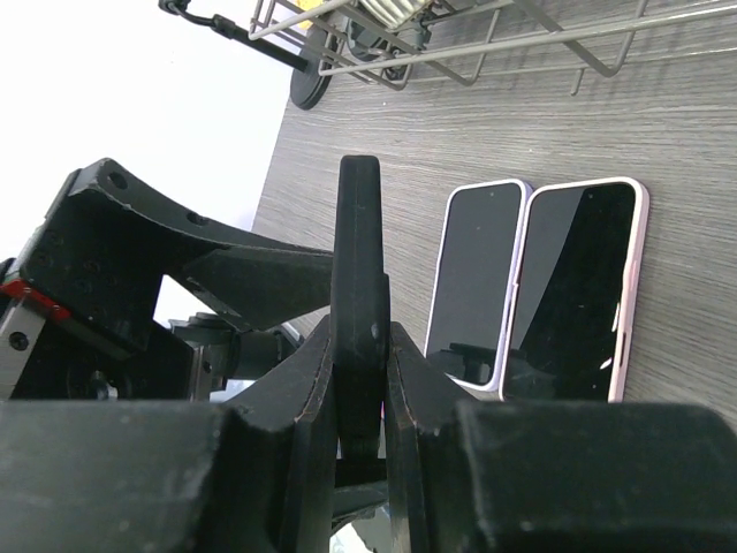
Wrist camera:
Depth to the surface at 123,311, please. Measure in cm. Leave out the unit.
16.6
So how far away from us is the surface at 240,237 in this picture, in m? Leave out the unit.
0.189
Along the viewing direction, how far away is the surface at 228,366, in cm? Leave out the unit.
50.1
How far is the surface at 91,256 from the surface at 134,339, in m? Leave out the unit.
0.034
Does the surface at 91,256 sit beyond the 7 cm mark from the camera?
yes
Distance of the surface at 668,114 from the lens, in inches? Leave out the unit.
9.9
